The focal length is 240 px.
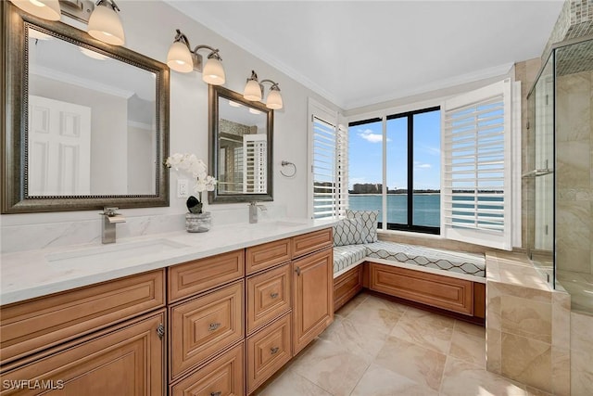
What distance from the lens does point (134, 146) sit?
1.39m

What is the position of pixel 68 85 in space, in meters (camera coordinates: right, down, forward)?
(-1.10, -0.54, 1.16)

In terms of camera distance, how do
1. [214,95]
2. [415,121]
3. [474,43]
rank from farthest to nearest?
[415,121], [474,43], [214,95]

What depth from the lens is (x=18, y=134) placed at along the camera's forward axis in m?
1.02

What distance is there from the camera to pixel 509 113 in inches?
89.8

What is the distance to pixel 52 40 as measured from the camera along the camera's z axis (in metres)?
1.12

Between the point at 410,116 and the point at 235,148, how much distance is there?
2.40 metres

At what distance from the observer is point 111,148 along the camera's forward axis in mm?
1304

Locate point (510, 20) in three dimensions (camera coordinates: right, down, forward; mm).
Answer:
(1625, -1341, 1821)

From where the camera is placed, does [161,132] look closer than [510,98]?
Yes

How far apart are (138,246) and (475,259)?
2902 mm

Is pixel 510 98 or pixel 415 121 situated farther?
pixel 415 121

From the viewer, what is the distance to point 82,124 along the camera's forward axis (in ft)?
3.92

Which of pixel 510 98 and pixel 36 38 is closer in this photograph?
pixel 36 38

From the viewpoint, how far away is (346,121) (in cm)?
350

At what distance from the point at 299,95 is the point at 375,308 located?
246cm

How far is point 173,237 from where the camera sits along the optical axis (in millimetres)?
1349

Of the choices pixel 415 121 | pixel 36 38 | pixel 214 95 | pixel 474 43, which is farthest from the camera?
pixel 415 121

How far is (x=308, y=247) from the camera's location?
5.68ft

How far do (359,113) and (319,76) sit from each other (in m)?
1.02

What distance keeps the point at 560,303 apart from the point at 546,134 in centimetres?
129

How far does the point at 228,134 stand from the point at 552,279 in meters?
2.50

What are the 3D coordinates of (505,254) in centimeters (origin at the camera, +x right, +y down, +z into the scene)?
(209, 57, 241)
